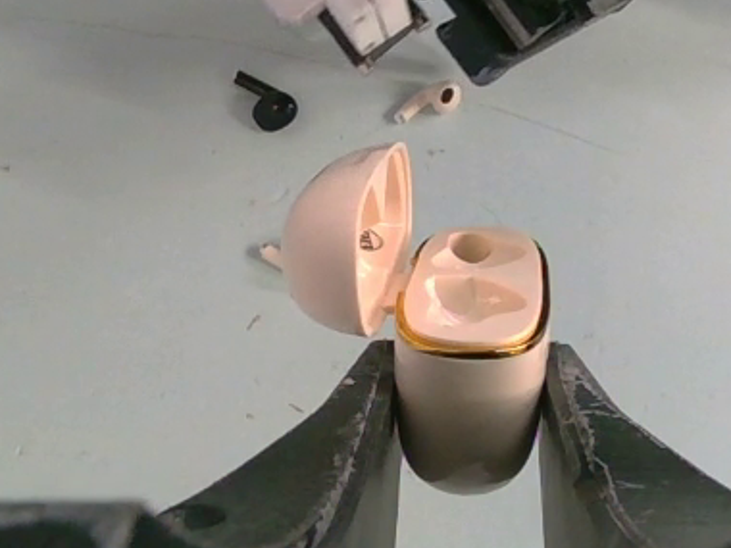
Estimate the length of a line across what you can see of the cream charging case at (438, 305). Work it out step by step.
Actual span: about 5.0 cm
Edges: (336, 160), (532, 438)
Apparent span = sqrt((532 - 336)^2 + (438 - 160)^2) = 340 px
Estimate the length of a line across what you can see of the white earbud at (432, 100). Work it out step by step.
Actual span: about 2.8 cm
Edges: (400, 106), (461, 95)
Apparent span = sqrt((461 - 400)^2 + (106 - 95)^2) = 62 px
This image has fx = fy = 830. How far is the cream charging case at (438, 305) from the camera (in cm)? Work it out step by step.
Depth = focal length * actual span / apparent span = 830 * 5.0 / 340 = 12.2 cm
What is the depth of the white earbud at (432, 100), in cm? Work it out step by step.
Depth = focal length * actual span / apparent span = 830 * 2.8 / 62 = 37.5 cm
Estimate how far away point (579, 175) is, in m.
0.39
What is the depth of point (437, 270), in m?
0.13
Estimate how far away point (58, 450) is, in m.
0.29
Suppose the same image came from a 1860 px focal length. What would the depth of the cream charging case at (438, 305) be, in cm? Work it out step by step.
Depth = focal length * actual span / apparent span = 1860 * 5.0 / 340 = 27.4 cm
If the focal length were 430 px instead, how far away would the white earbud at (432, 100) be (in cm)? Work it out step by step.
Depth = focal length * actual span / apparent span = 430 * 2.8 / 62 = 19.4 cm
